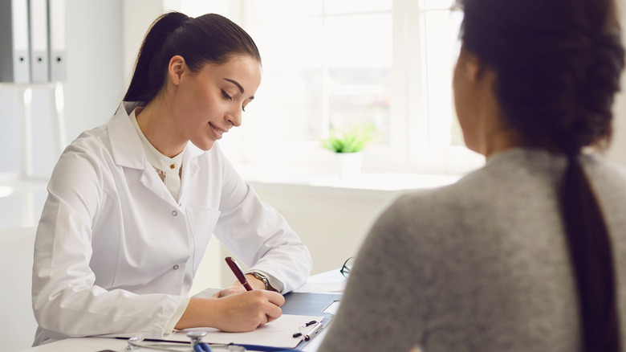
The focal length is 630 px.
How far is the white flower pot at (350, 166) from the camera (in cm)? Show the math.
Edge pixels: (336, 165), (362, 165)
Real size ≈ 11.0 cm
Size in pixels = 362 − 336 = 26 px
Distance from the camera = focal length × real size / size in pixels = 630 × 11.0 / 26 = 266.5 cm
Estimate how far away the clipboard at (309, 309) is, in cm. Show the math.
Edge pixels: (311, 292), (311, 351)
Real size ≈ 13.2 cm
Size in pixels = 351 − 292 = 59 px
Distance from the camera = focal length × real size / size in pixels = 630 × 13.2 / 59 = 140.9 cm
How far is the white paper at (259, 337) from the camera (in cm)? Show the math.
Edge pixels: (165, 338), (322, 317)
Real size ≈ 29.2 cm
Size in pixels = √((322 − 165)² + (338 − 317)²) = 158 px
Distance from the camera = focal length × real size / size in pixels = 630 × 29.2 / 158 = 116.4 cm
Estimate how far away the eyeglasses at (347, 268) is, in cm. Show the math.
Edge pixels: (352, 256), (344, 277)
Real size ≈ 6.2 cm
Size in pixels = √((352 − 344)² + (277 − 256)²) = 22 px
Distance from the camera = focal length × real size / size in pixels = 630 × 6.2 / 22 = 177.5 cm
